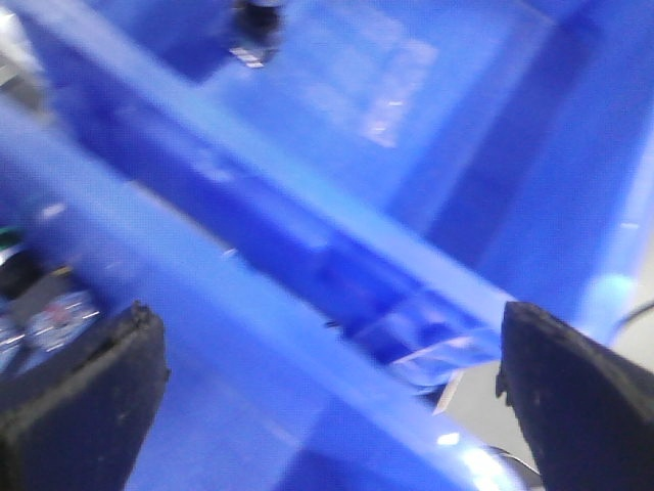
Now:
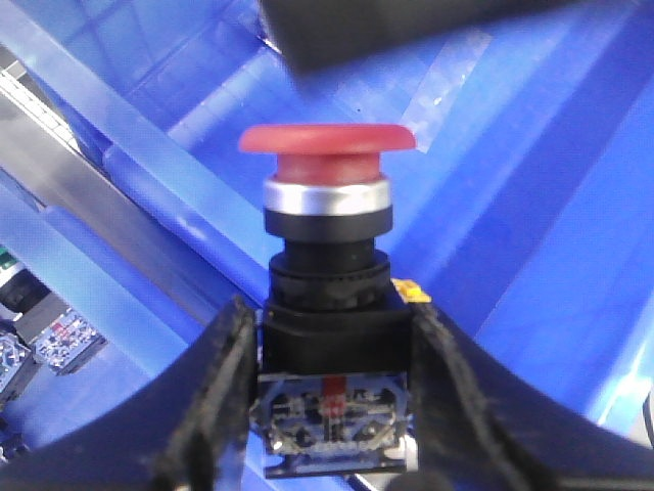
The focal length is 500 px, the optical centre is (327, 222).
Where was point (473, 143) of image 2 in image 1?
[432, 138]
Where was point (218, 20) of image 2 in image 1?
[193, 32]
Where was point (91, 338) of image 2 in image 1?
[87, 319]
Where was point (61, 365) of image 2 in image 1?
[57, 348]
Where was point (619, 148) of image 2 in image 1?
[556, 136]
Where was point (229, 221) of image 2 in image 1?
[256, 150]
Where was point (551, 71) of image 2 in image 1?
[490, 78]
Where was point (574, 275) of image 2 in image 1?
[539, 225]
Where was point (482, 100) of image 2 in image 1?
[435, 102]
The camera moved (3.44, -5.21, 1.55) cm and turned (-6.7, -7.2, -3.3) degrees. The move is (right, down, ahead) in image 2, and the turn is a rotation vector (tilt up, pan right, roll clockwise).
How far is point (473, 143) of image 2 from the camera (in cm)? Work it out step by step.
In image 1: (432, 138)
Lens distortion: small
With the camera's turn undone = (432, 138) rotated by (6.7, 7.2, 3.3) degrees = (510, 81)
Disparity in y = 81 - 143 = -62 px
Pixels from centre = 81 - 222 = -141 px
Depth = (focal length * move down - pixels from centre * move ahead) / disparity = (500 * (-5.21) - (-141) * 1.55) / (-62) = (-2605 - (-218.55)) / (-62) = -2386.45 / (-62) = 38.5 cm
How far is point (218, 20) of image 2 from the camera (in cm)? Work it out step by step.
In image 1: (193, 32)
Lens distortion: small
With the camera's turn undone = (193, 32) rotated by (6.7, 7.2, 3.3) degrees = (266, -39)
Disparity in y = -39 - 20 = -59 px
Pixels from centre = -39 - 222 = -261 px
Depth = (focal length * move down - pixels from centre * move ahead) / disparity = (500 * (-5.21) - (-261) * 1.55) / (-59) = (-2605 - (-404.55)) / (-59) = -2200.45 / (-59) = 37.3 cm
